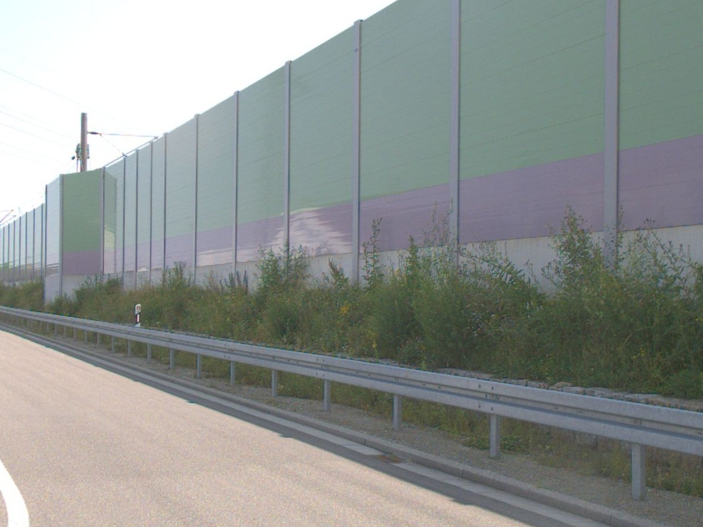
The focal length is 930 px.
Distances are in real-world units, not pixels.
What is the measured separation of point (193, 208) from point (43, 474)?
2210 cm

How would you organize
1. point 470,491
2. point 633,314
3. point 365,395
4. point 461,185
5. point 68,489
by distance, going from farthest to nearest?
point 461,185
point 365,395
point 633,314
point 470,491
point 68,489

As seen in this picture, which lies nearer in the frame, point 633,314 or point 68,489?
point 68,489

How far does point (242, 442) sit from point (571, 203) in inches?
191

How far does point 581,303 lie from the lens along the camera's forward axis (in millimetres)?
11838

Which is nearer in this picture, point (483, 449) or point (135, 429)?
point (483, 449)

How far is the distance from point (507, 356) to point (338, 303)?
20.1 ft

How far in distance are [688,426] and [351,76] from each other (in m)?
13.7

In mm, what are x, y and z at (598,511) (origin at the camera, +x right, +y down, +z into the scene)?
(1857, 1781, 6985)

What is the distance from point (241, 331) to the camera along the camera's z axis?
19533mm

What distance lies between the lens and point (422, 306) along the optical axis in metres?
13.2

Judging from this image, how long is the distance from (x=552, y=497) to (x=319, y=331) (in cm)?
1011

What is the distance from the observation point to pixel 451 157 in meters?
16.0

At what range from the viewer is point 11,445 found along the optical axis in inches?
365

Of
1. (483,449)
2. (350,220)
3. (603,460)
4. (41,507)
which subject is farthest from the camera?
(350,220)

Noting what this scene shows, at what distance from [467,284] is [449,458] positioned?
446 centimetres

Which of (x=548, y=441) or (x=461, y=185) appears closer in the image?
(x=548, y=441)

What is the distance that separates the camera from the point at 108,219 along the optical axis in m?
40.9

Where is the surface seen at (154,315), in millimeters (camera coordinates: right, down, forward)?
(-6109, 1527, 28652)

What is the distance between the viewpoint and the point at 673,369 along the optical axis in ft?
32.1

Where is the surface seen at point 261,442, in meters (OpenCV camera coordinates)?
(-0.98, 1.86, 10.05)

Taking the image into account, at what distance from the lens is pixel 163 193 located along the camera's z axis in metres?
32.7

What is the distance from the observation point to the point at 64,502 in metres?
6.89
